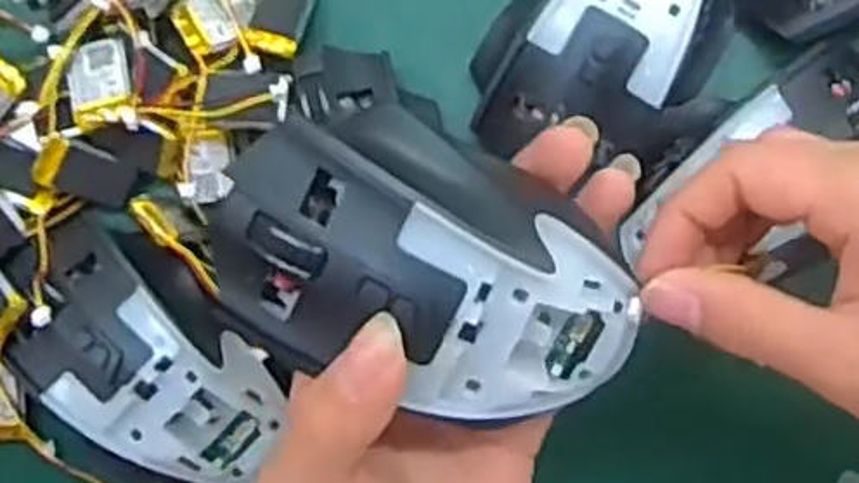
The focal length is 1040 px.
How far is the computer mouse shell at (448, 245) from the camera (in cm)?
27.9
